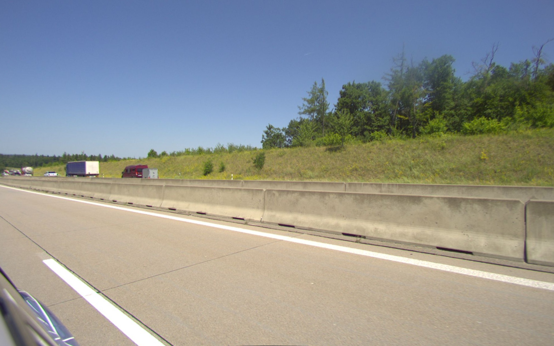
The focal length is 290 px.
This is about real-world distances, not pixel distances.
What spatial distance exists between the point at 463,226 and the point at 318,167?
33.3 m

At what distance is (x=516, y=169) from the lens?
80.0 feet

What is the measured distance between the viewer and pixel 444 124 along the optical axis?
117 feet

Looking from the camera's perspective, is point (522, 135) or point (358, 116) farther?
point (358, 116)

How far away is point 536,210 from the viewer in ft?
15.4

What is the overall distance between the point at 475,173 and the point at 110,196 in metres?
29.1

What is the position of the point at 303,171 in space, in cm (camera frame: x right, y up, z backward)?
(419, 7, -3908)

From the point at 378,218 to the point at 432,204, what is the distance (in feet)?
3.76

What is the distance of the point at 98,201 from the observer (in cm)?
1717

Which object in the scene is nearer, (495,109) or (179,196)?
(179,196)

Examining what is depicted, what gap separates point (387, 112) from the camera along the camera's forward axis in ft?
222

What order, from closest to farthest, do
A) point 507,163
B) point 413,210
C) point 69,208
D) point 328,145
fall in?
point 413,210, point 69,208, point 507,163, point 328,145

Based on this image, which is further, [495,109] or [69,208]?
[495,109]

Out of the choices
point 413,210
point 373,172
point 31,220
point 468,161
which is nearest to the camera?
point 413,210

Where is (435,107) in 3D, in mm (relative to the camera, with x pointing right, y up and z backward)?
(32247, 12460, -56954)

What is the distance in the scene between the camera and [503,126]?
30.9 m

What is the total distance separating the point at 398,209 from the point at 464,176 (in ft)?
81.6

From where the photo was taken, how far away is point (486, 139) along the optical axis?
29.9m

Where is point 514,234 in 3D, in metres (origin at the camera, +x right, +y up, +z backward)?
(4.07, -1.03, -4.84)

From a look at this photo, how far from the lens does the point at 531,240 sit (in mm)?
4711

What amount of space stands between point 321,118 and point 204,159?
27.7m

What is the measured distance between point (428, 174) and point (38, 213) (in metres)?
29.8

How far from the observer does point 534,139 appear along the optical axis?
26.8 m
